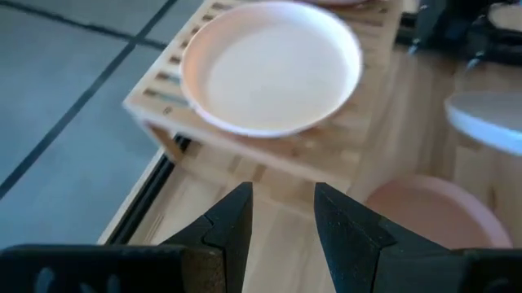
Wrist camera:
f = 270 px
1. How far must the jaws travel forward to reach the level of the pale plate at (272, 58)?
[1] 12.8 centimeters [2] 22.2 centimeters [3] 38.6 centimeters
[2] 22.2 centimeters
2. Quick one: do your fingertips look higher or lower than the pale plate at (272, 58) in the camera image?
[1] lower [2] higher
[1] lower
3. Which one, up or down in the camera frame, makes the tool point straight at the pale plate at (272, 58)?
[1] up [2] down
[1] up
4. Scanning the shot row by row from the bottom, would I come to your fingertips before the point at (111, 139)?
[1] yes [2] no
[1] yes
